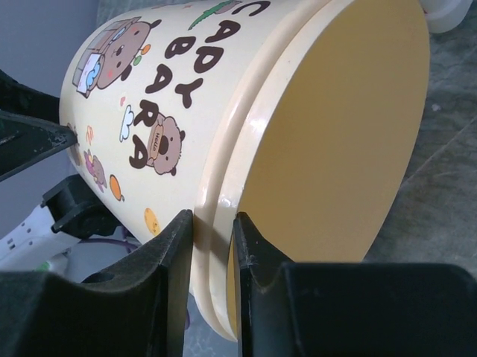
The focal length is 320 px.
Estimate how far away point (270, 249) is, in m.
0.095
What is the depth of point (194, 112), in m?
0.150
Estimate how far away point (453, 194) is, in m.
0.269
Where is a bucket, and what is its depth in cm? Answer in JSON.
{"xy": [242, 103], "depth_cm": 13.1}
